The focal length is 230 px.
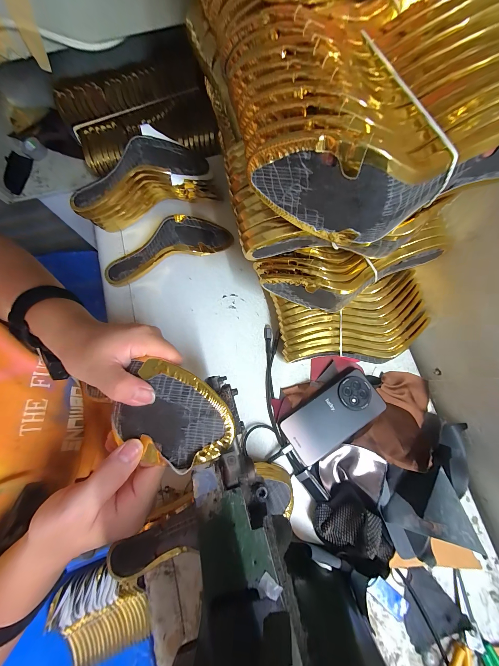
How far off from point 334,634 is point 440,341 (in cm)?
39.0

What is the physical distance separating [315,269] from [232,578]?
1.033 feet

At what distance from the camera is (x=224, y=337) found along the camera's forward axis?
425 millimetres

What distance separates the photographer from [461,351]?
352mm

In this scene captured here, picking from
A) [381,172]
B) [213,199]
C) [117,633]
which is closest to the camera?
[381,172]

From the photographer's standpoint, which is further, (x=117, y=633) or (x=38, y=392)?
(x=117, y=633)

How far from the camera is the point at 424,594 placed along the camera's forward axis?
1.117 ft

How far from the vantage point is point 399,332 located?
340 mm

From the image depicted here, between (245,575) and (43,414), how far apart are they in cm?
30.0

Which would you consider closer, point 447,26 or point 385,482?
point 447,26

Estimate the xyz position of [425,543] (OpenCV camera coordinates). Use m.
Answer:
(0.253, 0.303, 0.337)

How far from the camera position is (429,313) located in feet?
1.255

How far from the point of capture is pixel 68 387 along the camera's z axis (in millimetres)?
331

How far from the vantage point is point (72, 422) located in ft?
1.064

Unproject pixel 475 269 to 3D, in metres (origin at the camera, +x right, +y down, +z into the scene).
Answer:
(0.298, -0.084, 0.309)

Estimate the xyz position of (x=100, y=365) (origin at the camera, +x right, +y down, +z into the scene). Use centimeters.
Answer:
(-13.3, 2.9, 20.9)

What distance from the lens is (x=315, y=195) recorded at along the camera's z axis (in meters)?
0.184

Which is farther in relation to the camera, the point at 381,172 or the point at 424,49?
the point at 424,49

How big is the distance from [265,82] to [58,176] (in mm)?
648

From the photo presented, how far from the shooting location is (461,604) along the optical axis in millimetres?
333

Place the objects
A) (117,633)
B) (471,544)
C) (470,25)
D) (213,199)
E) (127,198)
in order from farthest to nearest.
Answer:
1. (117,633)
2. (213,199)
3. (127,198)
4. (471,544)
5. (470,25)

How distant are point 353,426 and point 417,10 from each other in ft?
1.477

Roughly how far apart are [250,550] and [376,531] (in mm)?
224
